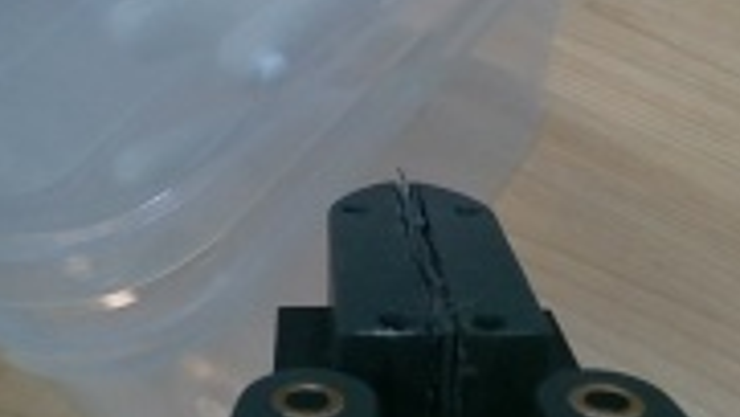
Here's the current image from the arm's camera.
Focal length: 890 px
Report the depth value at the spot at pixel [275, 145]. A rough figure will do. Tell me briefly.
Looks like 157 mm.
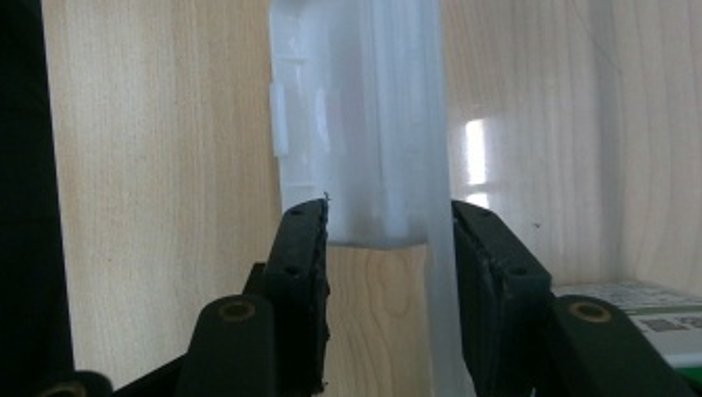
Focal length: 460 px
Report the depth value at the spot at pixel [575, 65]. A rough figure will do. Tell me briefly.
Looks like 173 mm.
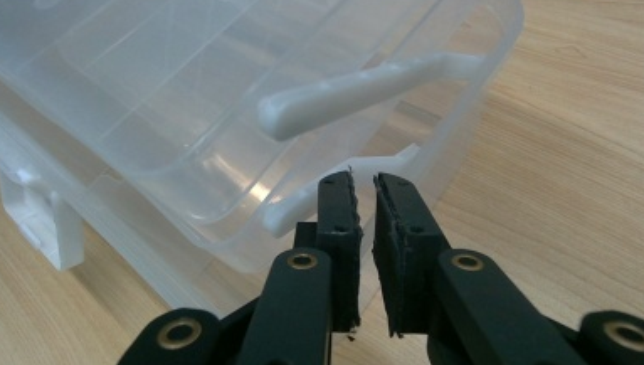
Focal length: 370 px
Report the depth value at the spot at pixel [279, 295]. A rough figure will do. Tell me briefly.
Looks like 64 mm.
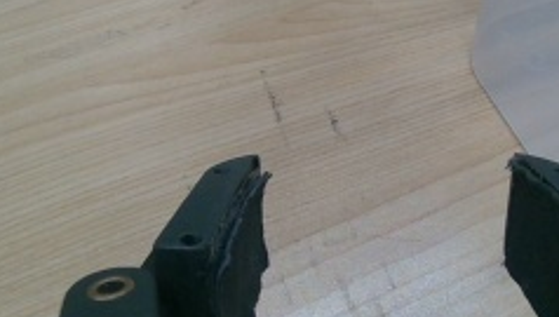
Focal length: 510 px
Report the depth value at the spot at pixel [34, 139]. A rough figure will do. Tell me briefly.
Looks like 232 mm.
